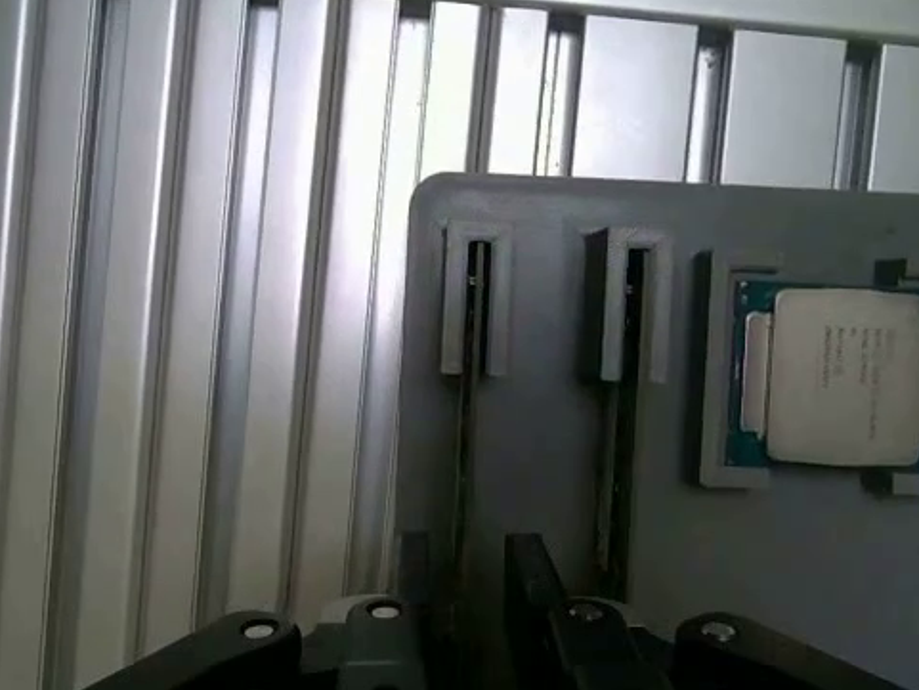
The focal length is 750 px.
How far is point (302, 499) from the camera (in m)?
0.20
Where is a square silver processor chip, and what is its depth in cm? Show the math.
Pixel: (849, 348)
Edge pixels: (842, 466), (853, 288)
Span in pixels = sqrt((853 - 842)^2 + (466 - 288)^2) = 178 px
Physical span ≈ 4.2 cm
Distance from the camera = focal length * physical span / span in pixels = 750 * 4.2 / 178 = 17.7 cm
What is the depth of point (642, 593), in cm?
19.2
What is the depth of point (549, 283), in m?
0.19
